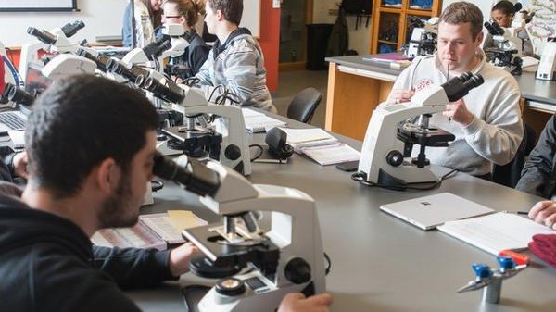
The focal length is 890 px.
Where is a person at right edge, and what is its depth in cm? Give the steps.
Pixel: (476, 109)
Edge pixels: (443, 11), (489, 178)
Apparent size = sqrt((489 - 443)^2 + (178 - 11)^2) = 173 px
Actual size ≈ 63.3 cm
Distance from the camera = focal length * actual size / apparent size = 890 * 63.3 / 173 = 325.6 cm
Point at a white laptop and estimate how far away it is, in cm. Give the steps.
Pixel: (435, 210)
Edge pixels: (381, 209), (494, 210)
Apparent size = sqrt((494 - 381)^2 + (210 - 209)^2) = 113 px
Actual size ≈ 33.6 cm
Distance from the camera = focal length * actual size / apparent size = 890 * 33.6 / 113 = 264.6 cm
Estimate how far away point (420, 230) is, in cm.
253.0
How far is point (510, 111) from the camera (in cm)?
319.6
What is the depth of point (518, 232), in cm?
248.9
